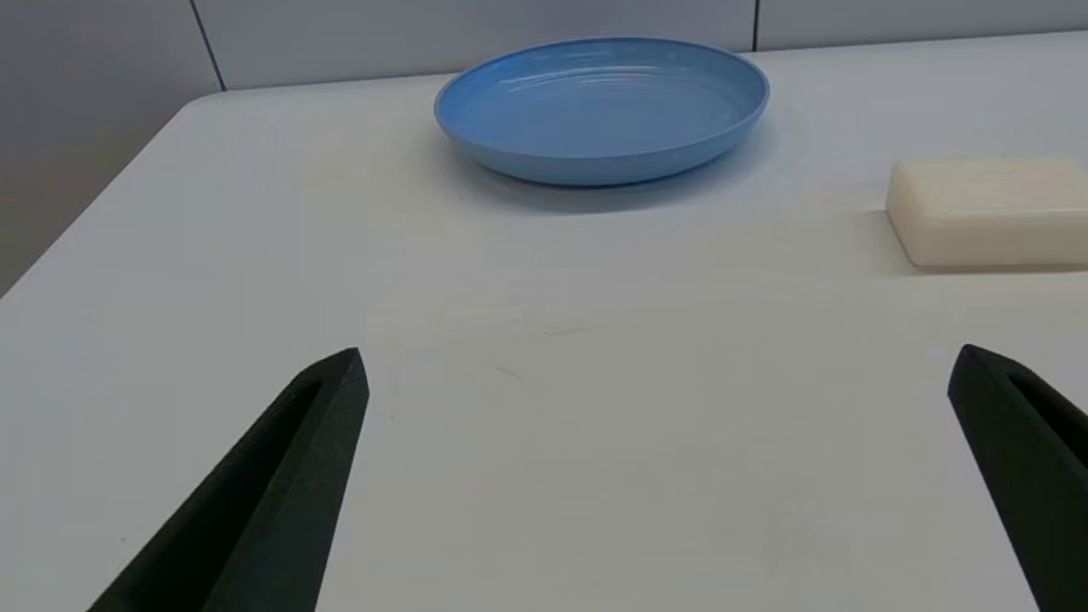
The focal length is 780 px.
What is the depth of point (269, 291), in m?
0.374
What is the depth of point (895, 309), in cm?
33.1
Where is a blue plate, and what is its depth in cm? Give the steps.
Location: (601, 111)
Endpoints: (437, 119), (764, 104)
Size in pixels = √((764 − 437)² + (119 − 104)²) = 327 px
Real size ≈ 19.4 cm
Distance = focal length × real size / size in pixels = 780 × 19.4 / 327 = 46.3 cm
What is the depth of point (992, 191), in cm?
34.7
